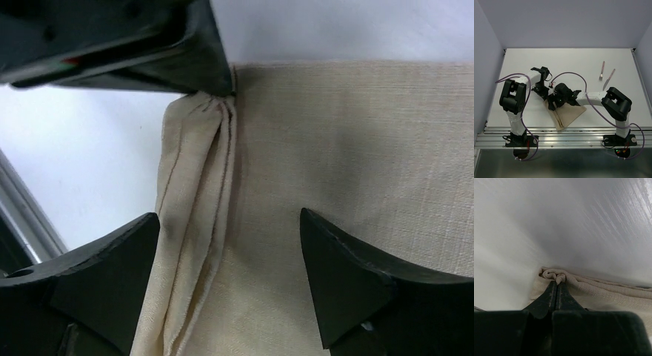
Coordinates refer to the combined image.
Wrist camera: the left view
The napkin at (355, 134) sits 5 inches from the camera.
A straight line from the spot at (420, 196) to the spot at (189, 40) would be 5 inches long.
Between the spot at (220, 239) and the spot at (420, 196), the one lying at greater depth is the spot at (220, 239).
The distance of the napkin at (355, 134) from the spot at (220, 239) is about 3 inches.
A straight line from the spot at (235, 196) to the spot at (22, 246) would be 9 inches long.
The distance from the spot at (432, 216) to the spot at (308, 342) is 3 inches.
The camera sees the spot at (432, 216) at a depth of 5 inches.
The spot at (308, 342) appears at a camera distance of 6 inches.
